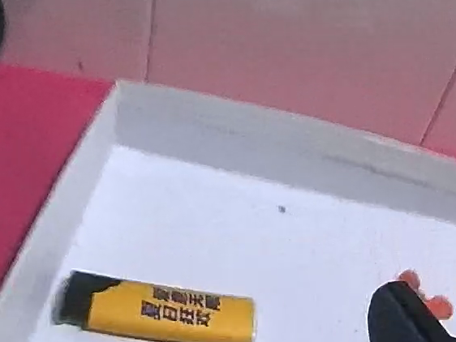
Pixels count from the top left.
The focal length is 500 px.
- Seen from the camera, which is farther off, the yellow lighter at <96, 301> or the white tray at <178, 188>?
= white tray
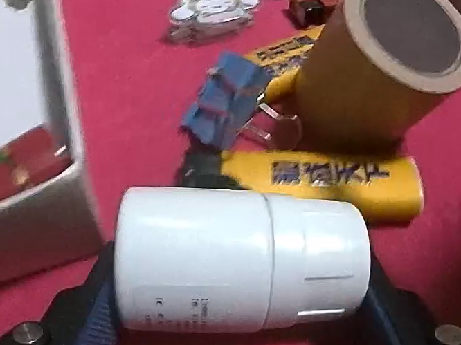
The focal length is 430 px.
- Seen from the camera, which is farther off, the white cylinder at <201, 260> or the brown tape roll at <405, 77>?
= brown tape roll
